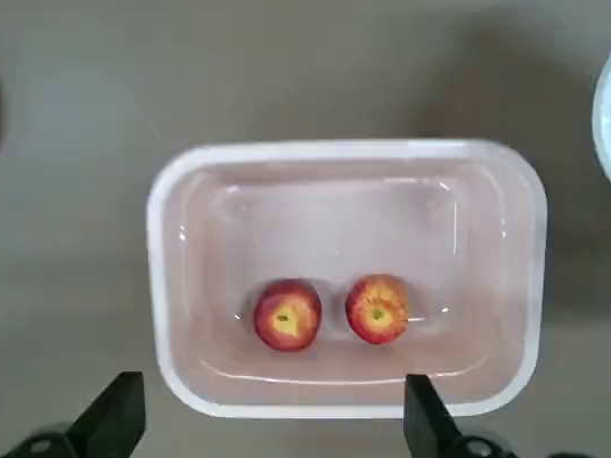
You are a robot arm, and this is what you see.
Camera distance of the point at (92, 457)? Round it. Don't use digits.
Answer:
eleven centimetres
Camera distance of the point at (426, 441)? Round it. Don't use digits.
Answer:
eleven centimetres
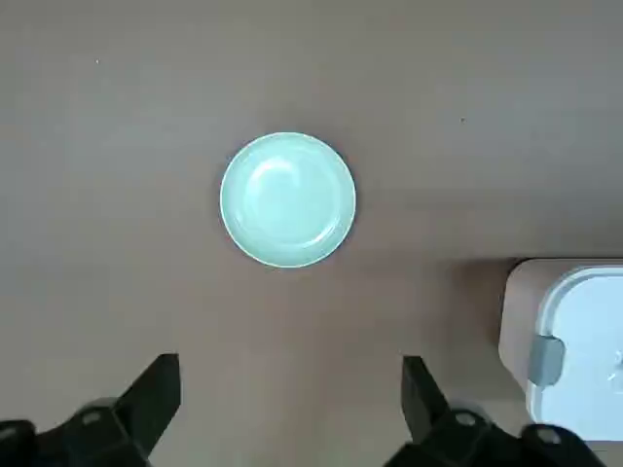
Camera distance of the point at (133, 123)? Round it. Don't use digits.
Answer:
fifty-five centimetres
Camera distance of the point at (36, 414)? Round it. Don't use digits.
Answer:
sixty-four centimetres
